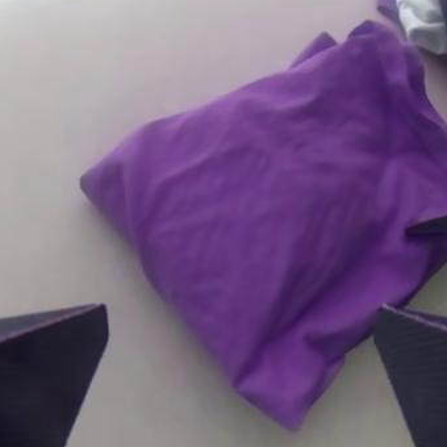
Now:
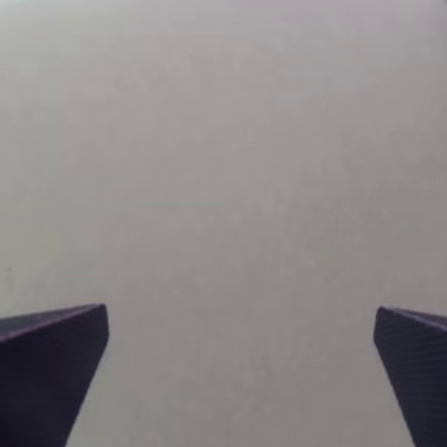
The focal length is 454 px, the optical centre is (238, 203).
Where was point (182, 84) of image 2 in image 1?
[52, 166]
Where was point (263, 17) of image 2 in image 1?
[155, 61]
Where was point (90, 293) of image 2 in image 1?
out of view
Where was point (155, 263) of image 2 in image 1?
hidden
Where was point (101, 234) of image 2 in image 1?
out of view
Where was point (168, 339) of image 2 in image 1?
out of view
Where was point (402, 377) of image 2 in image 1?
on the gripper
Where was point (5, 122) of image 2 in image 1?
out of view
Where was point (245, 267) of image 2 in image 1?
[138, 393]
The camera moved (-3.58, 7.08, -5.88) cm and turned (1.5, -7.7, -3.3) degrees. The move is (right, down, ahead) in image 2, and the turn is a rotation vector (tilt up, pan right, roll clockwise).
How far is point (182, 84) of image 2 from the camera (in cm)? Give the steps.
In image 1: (52, 166)
Lens distortion: too large to triangulate
Depth ≈ 34.5 cm
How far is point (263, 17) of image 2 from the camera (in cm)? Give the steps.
In image 1: (155, 61)
Lens distortion: too large to triangulate
Depth ≈ 39.5 cm
